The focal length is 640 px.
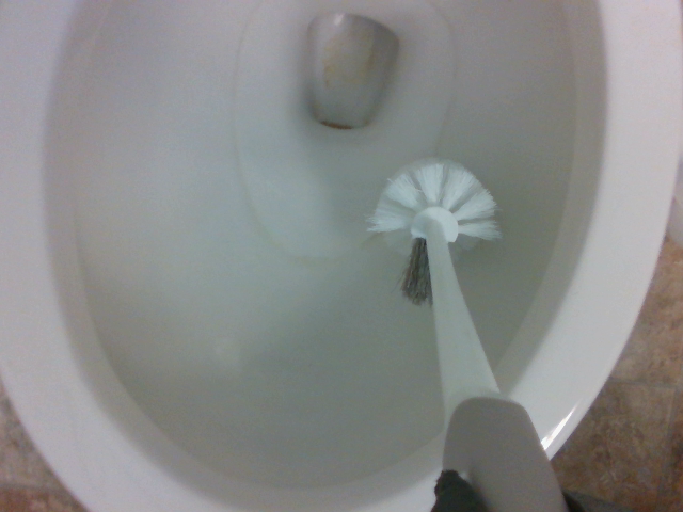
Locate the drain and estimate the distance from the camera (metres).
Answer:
(350, 70), 0.546 metres

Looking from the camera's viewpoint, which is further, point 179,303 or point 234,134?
point 234,134

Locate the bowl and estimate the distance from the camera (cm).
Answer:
(212,321), 43.1 cm

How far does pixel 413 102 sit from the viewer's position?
20.32 inches

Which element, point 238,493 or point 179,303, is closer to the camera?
point 238,493

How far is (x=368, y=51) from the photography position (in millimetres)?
536

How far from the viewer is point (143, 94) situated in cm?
38.7

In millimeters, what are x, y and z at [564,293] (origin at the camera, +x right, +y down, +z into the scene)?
(118, 20, 344)

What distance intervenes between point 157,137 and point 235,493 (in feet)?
0.72

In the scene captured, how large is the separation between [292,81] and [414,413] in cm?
27.7

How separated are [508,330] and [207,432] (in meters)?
0.18

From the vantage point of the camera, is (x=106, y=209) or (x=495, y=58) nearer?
(x=106, y=209)

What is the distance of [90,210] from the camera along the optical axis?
1.156 feet

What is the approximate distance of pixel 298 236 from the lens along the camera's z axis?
0.50 metres

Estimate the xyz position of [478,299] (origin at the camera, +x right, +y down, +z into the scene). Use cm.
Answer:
(8.5, 2.6, 40.3)

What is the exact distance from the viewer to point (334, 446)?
1.273ft

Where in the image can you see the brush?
(435,213)

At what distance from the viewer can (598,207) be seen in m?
0.34

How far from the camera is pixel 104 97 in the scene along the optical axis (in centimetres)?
34.8

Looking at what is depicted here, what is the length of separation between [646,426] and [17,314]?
2.112ft
